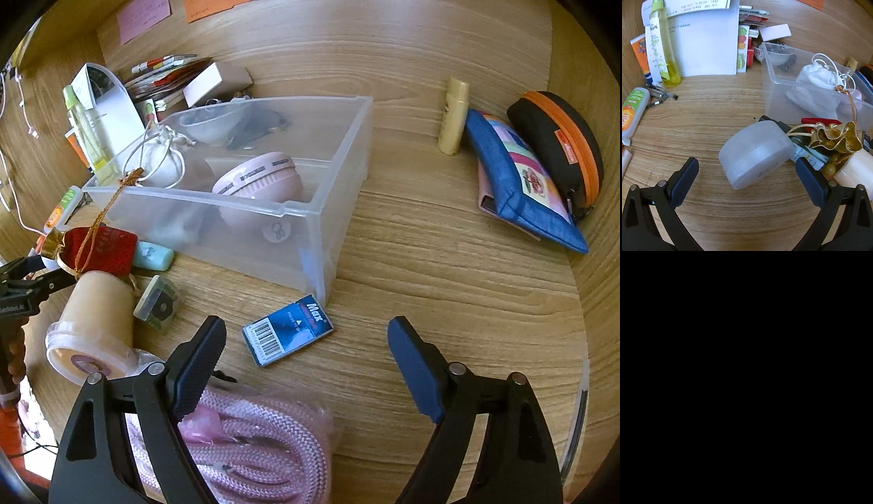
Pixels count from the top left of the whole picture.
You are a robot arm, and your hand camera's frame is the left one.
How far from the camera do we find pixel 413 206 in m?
0.19

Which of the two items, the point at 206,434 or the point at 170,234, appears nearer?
the point at 206,434

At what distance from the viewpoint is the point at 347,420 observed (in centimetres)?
10.3

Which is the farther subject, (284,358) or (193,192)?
(284,358)

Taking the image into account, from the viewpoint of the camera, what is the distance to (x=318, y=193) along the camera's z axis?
0.09 m

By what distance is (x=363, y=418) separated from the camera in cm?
10.2

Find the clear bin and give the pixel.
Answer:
[303,211]

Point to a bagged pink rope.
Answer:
(248, 438)

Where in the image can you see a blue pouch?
(520, 174)

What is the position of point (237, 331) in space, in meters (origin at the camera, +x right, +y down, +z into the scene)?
(-0.043, 0.046, 0.140)

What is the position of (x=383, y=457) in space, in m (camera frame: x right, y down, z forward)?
(0.040, 0.103, 0.087)

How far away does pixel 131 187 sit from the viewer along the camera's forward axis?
0.412 ft

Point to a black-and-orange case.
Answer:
(559, 140)

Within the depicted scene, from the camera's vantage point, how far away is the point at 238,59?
253mm

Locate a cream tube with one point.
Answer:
[451,115]

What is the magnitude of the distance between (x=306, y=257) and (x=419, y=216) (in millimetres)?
125

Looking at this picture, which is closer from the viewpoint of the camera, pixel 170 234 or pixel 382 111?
pixel 170 234

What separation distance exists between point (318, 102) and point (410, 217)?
131mm

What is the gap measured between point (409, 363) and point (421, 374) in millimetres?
12

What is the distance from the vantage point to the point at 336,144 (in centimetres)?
21.8

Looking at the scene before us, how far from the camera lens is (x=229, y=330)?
14.0cm

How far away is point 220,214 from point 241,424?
9.8 centimetres

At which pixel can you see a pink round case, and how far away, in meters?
[259, 181], 0.132 meters
